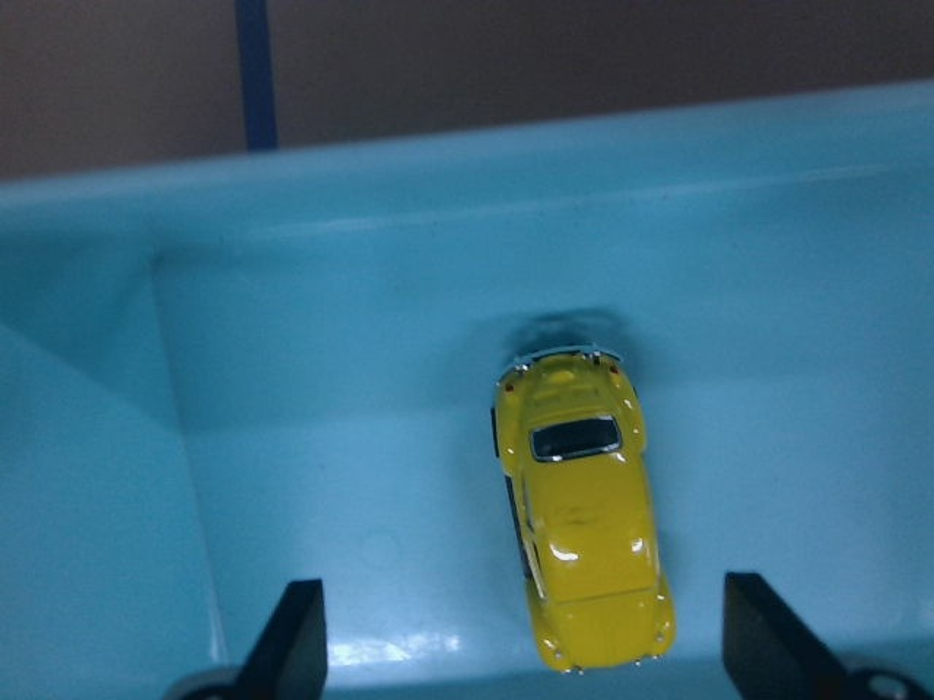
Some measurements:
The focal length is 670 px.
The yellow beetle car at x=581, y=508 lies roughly 0.046 m from the fingertips.
